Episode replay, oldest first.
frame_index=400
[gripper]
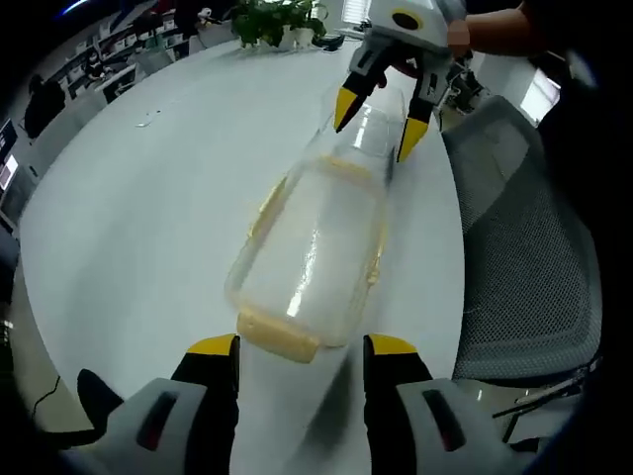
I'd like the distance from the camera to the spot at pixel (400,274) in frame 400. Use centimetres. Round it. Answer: Around 18 cm.
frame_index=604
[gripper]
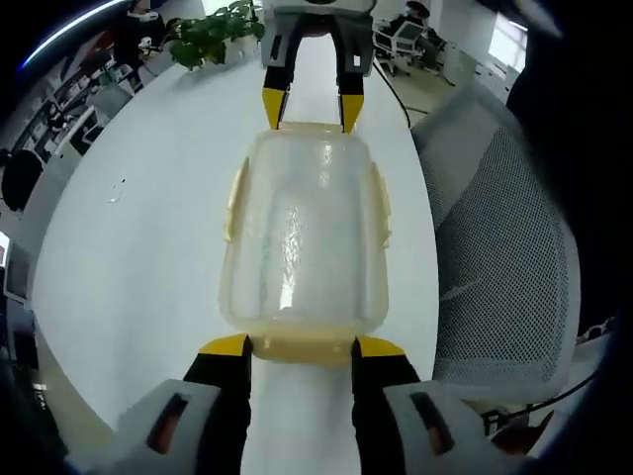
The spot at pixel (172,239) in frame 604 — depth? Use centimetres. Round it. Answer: The spot at pixel (172,239) in frame 604 sits about 25 cm away.
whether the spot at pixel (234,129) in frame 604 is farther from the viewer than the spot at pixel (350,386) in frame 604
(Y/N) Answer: Y
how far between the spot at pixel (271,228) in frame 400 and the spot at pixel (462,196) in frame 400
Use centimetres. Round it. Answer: Just about 28 cm.
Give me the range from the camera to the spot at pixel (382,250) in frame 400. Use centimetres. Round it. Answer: It's about 19 cm away.
